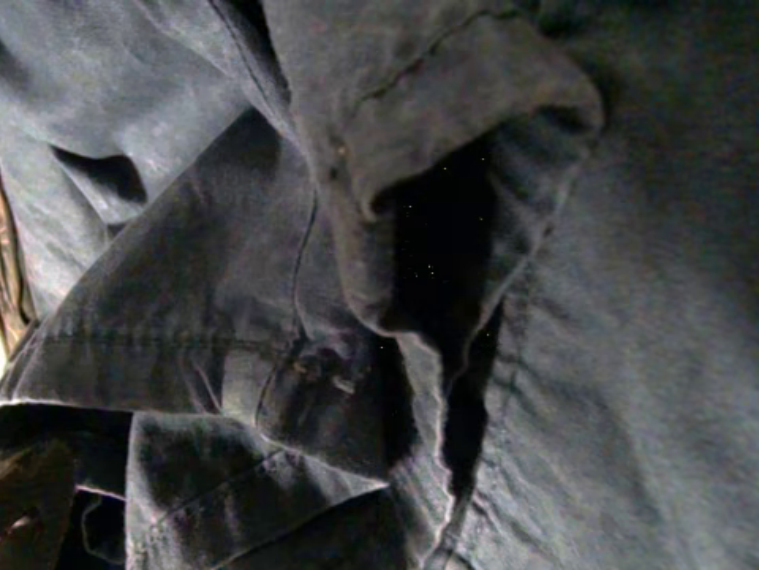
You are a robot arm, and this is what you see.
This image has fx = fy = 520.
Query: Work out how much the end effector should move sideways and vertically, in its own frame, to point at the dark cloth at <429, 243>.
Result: 1.8 cm right and 4.1 cm up
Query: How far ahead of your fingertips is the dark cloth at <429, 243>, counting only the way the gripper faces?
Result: 0.9 cm
